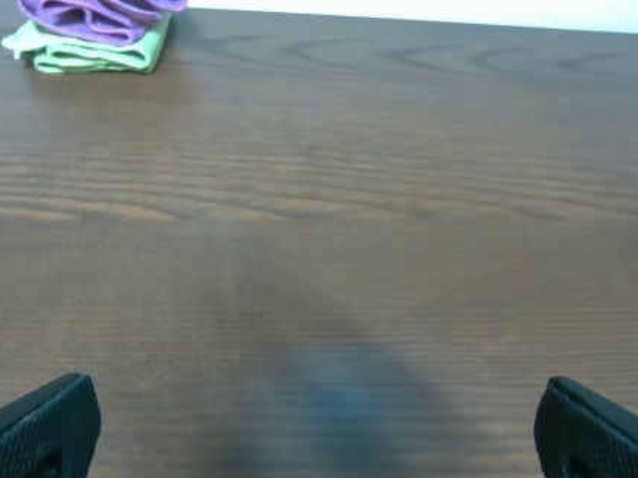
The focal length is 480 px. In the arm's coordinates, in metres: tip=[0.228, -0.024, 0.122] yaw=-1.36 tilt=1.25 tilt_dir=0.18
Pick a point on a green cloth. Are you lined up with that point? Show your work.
Green cloth: pixel (59, 53)
Where the gripper would land, going straight down: below the image
Gap right in the image ≈ -0.211 m
Gap up in the image ≈ 0.360 m
Image right, in the arm's axes = (cos(yaw), sin(yaw)) = (cos(-1.36), sin(-1.36)) = (0.209, -0.978)
Image up, in the arm's axes = (-sin(yaw), cos(yaw)) = (0.978, 0.209)
Move = gap right × image right + gap up × image up = -0.211 × (0.209, -0.978) + 0.360 × (0.978, 0.209) = (0.308, 0.282) m
Goal = tip + move = (0.228, -0.024) + (0.308, 0.282) = (0.536, 0.258) m
Distance to move = √(0.308² + 0.282²) = 0.418 m
Lined up (within 0.02 m)? 0.418 ≥ 0.02, so no
